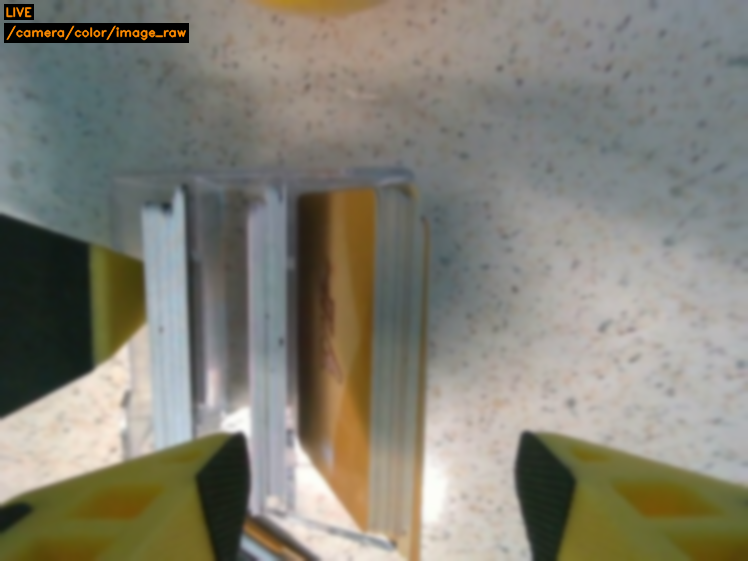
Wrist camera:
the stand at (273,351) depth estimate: 12.2 centimetres
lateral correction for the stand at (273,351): left
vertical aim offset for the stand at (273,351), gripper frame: 0.2 centimetres up
